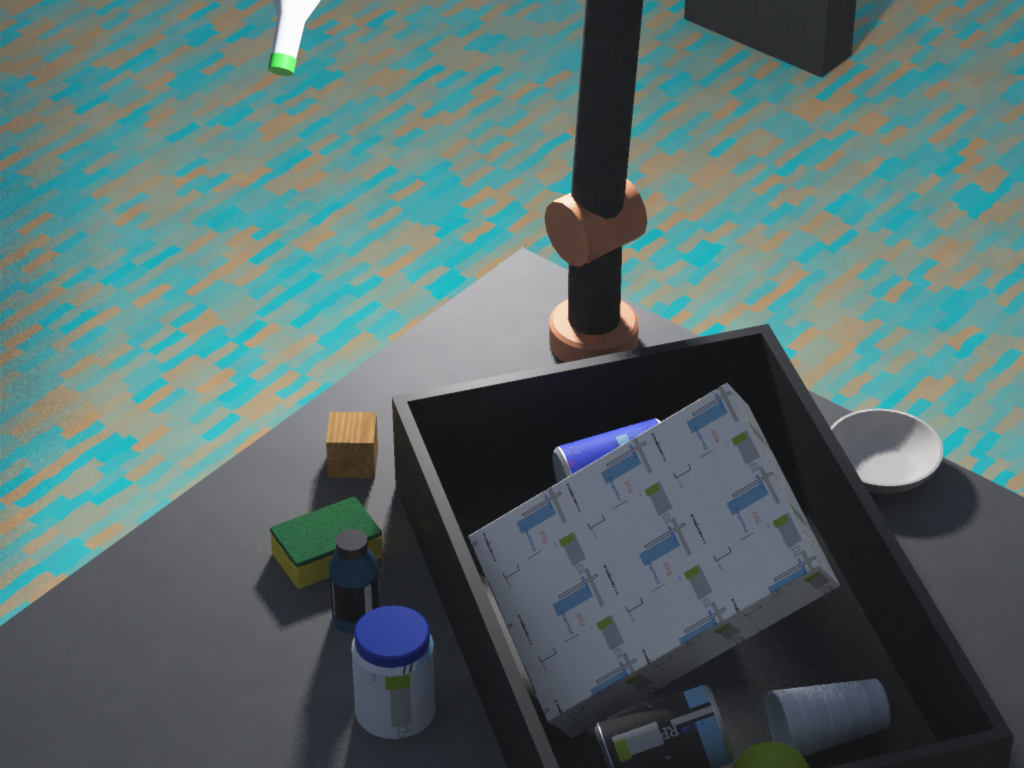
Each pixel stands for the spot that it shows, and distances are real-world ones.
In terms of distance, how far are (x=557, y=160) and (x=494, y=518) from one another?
1609 mm

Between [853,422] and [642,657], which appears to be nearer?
[642,657]

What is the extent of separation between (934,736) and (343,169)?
197.9 centimetres

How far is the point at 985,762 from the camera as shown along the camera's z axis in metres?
2.382

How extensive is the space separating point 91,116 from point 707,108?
38.95 inches

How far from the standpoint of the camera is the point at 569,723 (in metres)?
2.500

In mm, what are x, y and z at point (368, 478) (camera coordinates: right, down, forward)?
(-147, 97, 2812)

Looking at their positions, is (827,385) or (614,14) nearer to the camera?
(614,14)

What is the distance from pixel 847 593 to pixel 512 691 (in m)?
0.422

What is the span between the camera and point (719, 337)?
2.796 metres

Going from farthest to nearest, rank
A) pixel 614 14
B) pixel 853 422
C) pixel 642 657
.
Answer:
pixel 853 422
pixel 614 14
pixel 642 657

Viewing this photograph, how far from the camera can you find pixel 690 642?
245.5cm

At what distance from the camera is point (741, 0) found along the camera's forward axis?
176.87 inches

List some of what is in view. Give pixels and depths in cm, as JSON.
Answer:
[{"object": "bottle", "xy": [352, 580], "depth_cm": 259.3}, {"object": "box", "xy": [651, 562], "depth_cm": 249.5}]

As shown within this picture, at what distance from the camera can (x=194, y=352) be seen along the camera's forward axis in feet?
12.885

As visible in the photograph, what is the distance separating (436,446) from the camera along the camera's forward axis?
2.769 metres

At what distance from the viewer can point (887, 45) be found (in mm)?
4541

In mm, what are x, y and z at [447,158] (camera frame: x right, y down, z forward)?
(-101, -354, 4296)
